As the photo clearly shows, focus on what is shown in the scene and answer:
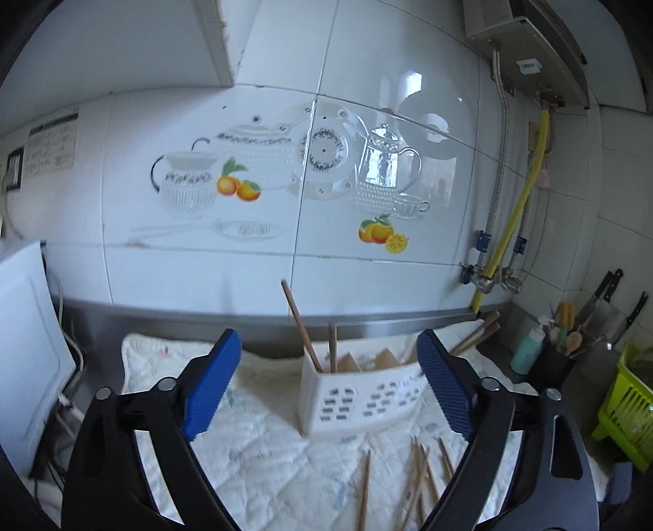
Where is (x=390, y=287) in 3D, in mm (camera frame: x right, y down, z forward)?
(115, 43, 460)

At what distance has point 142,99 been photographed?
23.1 cm

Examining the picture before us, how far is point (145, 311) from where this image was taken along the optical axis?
0.34 metres

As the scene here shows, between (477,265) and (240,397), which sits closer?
(240,397)

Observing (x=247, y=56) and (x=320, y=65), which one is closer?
(x=247, y=56)

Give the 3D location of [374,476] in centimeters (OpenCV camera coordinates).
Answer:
(6.1, 28.4, 24.3)

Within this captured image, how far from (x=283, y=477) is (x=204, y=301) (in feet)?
0.95

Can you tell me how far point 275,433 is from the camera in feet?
0.98

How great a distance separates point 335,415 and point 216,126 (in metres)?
0.42

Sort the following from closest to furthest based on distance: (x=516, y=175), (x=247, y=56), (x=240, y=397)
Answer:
(x=247, y=56) < (x=240, y=397) < (x=516, y=175)

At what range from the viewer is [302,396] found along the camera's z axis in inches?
12.09

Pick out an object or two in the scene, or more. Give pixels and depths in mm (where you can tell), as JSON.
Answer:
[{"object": "dark utensil pot", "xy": [559, 360]}, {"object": "teal bottle", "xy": [527, 347], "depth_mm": 463}, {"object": "green basket", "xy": [629, 413]}, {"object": "holder", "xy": [359, 402], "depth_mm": 288}, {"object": "white tiled wall", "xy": [286, 163], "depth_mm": 334}]

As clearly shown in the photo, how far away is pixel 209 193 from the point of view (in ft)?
1.04

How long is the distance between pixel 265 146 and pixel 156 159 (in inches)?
6.46

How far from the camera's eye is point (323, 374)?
0.26m

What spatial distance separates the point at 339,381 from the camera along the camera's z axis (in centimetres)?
26.3

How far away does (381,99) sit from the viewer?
0.33m

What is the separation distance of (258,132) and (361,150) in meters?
0.16
